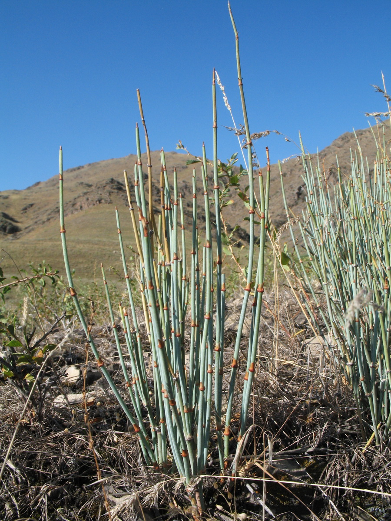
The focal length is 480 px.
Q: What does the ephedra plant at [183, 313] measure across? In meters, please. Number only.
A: 0.143
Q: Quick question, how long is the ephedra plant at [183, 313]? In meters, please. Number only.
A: 0.393
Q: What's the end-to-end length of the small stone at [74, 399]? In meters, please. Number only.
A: 0.044
